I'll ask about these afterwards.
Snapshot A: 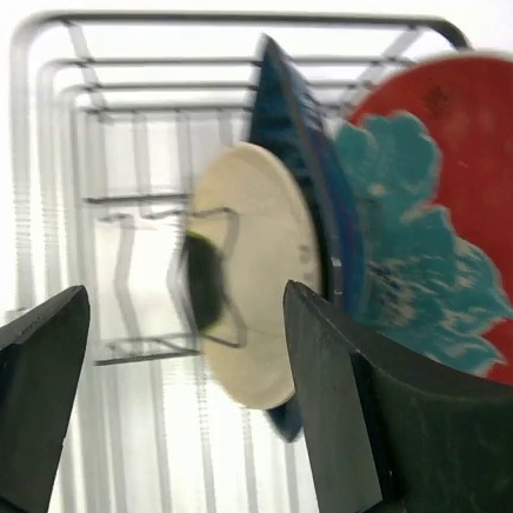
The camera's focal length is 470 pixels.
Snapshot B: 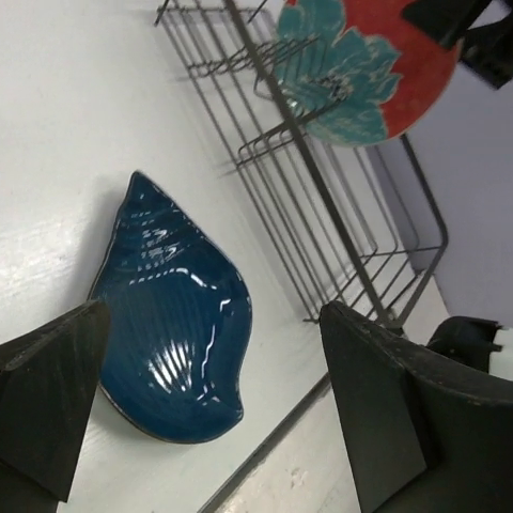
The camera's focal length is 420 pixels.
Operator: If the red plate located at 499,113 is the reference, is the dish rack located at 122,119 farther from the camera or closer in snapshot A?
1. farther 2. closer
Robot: 1
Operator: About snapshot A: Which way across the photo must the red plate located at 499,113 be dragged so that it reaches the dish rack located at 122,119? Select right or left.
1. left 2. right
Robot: 1
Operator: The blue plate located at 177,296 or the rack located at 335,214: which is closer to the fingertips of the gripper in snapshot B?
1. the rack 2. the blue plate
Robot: 2
